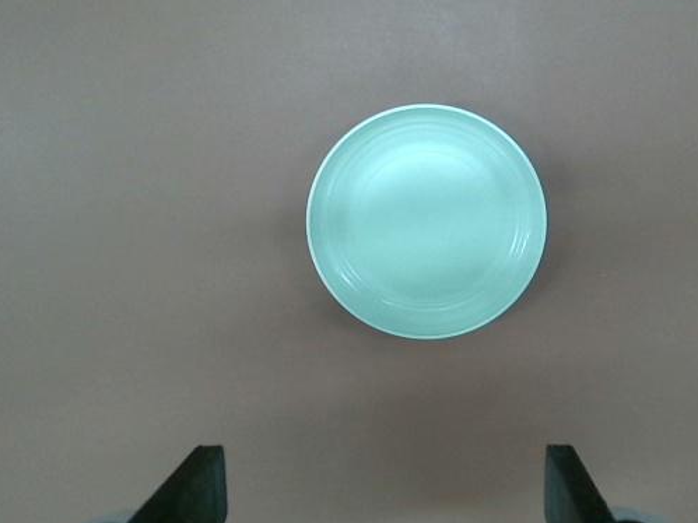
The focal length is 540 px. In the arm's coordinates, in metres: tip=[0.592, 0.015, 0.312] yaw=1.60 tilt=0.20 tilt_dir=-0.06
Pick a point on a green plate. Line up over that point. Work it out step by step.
Green plate: at (427, 218)
Spot straight below the gripper: (415, 219)
Offset right in the image ≈ 0.011 m
Offset up in the image ≈ 0.001 m
Image right, in the arm's axes = (cos(yaw), sin(yaw)) = (cos(1.60), sin(1.60)) = (-0.029, 1.000)
Image up, in the arm's axes = (-sin(yaw), cos(yaw)) = (-1.000, -0.029)
Move = offset right × image right + offset up × image up = 0.011 × (-0.029, 1.000) + 0.001 × (-1.000, -0.029) = (-0.001, 0.011) m
Target = tip + move = (0.592, 0.015) + (-0.001, 0.011) = (0.591, 0.026) m
Length of the move = √((-0.001)² + 0.011²) = 0.011 m
Already lined up (within 0.02 m)? 0.011 < 0.02, so yes
